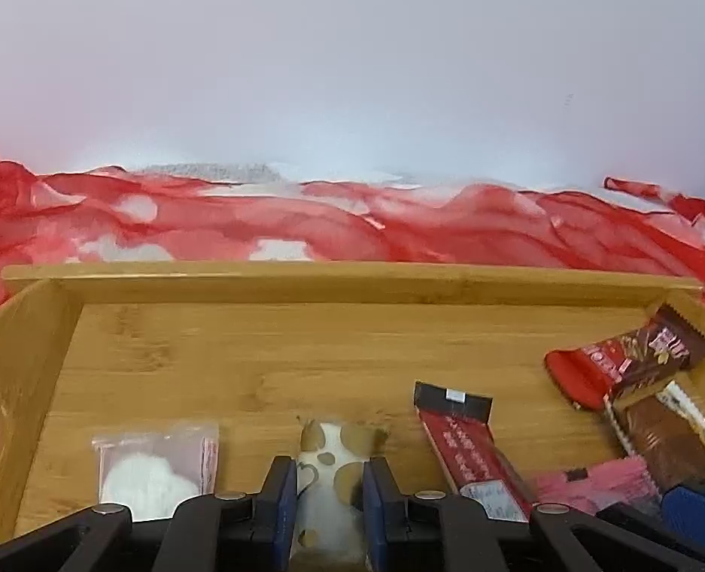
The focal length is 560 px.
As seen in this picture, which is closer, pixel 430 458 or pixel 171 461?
pixel 171 461

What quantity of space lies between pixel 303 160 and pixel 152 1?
18.6 cm

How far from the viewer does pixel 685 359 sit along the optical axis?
0.239 metres

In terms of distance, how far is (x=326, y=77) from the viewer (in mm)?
433

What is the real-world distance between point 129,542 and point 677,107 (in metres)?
0.582

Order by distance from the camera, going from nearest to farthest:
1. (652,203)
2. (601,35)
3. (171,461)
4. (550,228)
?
(171,461) → (550,228) → (601,35) → (652,203)

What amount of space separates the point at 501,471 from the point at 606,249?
247 millimetres

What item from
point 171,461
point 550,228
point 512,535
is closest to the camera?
point 512,535

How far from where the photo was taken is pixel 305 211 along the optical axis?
1.152 feet

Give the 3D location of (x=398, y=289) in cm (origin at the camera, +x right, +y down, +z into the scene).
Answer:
(2.2, 0.2, 26.4)

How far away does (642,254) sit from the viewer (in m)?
0.370

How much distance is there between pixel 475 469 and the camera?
174 millimetres

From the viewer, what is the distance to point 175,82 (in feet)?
1.359

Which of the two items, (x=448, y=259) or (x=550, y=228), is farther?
(x=550, y=228)

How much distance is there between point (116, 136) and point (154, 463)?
0.353m

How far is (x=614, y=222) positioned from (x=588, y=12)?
0.618 ft

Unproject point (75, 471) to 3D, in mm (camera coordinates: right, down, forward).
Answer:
(-99, 65, 174)

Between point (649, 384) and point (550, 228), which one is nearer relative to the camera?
point (649, 384)

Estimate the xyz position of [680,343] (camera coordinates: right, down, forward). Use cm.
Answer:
(16.2, 2.5, 24.3)

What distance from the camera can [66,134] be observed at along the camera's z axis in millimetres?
421

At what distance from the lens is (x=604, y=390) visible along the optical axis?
0.704 feet

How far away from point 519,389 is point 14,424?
0.669ft

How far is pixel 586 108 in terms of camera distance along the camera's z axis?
473 millimetres
